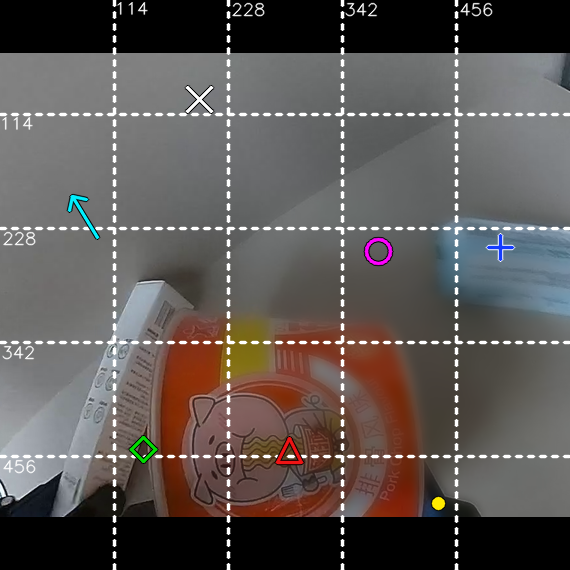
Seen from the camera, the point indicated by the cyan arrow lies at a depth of 0.170 m.
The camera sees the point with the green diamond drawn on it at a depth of 0.182 m.
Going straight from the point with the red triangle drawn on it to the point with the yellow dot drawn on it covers 0.042 m.
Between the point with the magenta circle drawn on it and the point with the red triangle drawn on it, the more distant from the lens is the point with the magenta circle drawn on it.
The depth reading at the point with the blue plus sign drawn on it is 0.169 m.
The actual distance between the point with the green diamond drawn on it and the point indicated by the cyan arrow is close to 0.132 m.
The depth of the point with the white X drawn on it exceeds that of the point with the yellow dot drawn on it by 0.092 m.
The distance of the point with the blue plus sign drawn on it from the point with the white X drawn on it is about 0.158 m.
